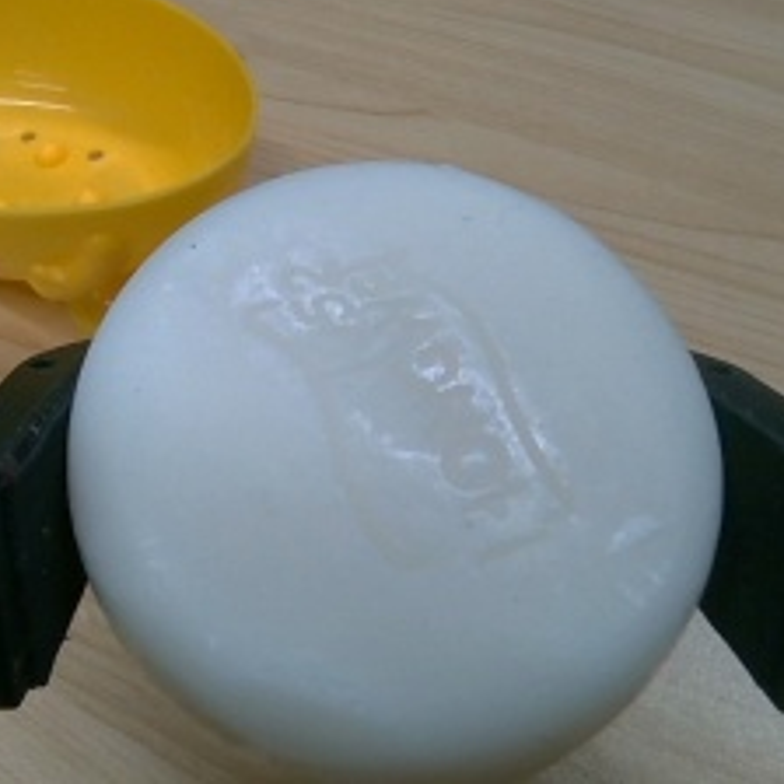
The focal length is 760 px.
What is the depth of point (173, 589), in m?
0.06
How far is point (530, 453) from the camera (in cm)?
6.1
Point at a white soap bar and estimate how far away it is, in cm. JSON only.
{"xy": [397, 453], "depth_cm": 6.1}
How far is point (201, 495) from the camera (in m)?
0.06
